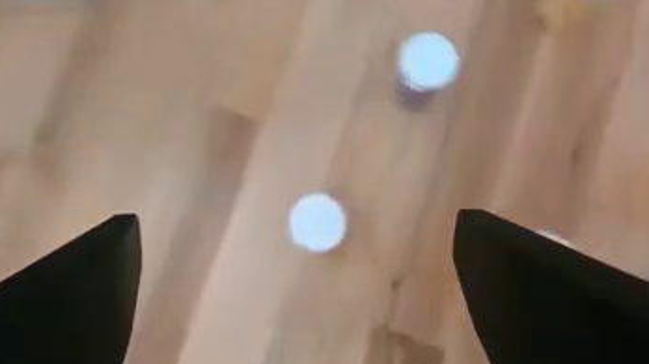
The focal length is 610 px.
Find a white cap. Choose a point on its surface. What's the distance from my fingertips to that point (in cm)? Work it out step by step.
Where the fingertips would meet: at (294, 239), depth ≈ 11.0 cm
White cap: at (317, 213), depth ≈ 27.5 cm
Ahead = object depth − fingertip depth = 27.5 − 11.0 = 16.5 cm
Right of the fingertips ≈ 2.6 cm
Down from the fingertips ≈ 1.7 cm
Straight-line distance = √(ahead² + right² + down²) = √(16.5² + 2.6² + 1.7²) = 16.8 cm
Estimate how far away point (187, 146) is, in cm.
35.6
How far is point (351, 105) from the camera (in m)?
0.345
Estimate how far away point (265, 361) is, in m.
0.328
